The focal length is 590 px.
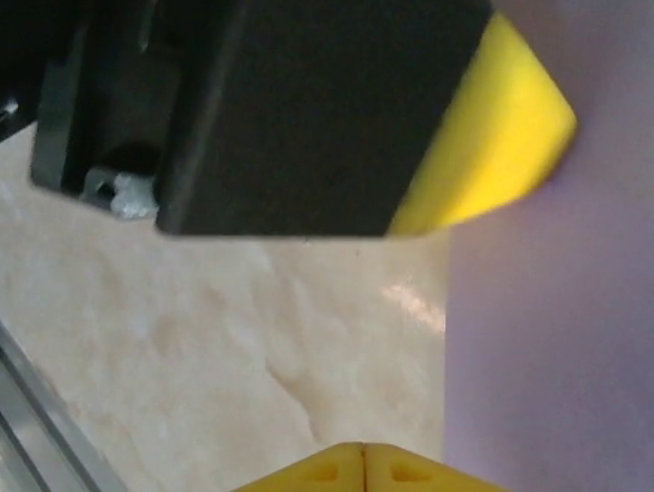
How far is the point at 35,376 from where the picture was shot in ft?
0.845

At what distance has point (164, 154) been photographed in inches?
3.37

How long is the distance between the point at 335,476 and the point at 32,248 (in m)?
0.216

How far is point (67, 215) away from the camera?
23.1 cm

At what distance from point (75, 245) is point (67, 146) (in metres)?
0.154

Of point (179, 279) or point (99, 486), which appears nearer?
point (179, 279)

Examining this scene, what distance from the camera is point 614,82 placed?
0.335 feet

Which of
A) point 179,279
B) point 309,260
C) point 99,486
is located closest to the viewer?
point 309,260

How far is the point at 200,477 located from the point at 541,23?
0.527 ft

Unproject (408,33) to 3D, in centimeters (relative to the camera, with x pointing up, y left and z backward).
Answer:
(2.6, -1.0, -7.3)

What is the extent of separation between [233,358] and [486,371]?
8.0cm

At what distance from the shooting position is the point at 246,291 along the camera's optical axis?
0.551 feet

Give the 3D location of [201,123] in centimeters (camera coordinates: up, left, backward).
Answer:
(1.6, 1.6, -7.6)

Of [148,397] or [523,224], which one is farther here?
[148,397]

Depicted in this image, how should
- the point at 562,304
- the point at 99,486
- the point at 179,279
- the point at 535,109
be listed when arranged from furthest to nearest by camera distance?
the point at 99,486 > the point at 179,279 > the point at 562,304 > the point at 535,109

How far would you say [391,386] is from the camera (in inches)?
5.41

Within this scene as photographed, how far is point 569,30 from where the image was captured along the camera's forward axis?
0.107m

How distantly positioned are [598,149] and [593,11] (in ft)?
0.082

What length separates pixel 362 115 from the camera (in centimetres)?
7.8

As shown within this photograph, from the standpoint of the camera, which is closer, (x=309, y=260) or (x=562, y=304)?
(x=562, y=304)

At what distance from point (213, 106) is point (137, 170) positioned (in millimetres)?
25

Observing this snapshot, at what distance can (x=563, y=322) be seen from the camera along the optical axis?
0.362 feet

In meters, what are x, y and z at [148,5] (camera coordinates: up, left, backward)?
(0.031, 0.023, -0.077)
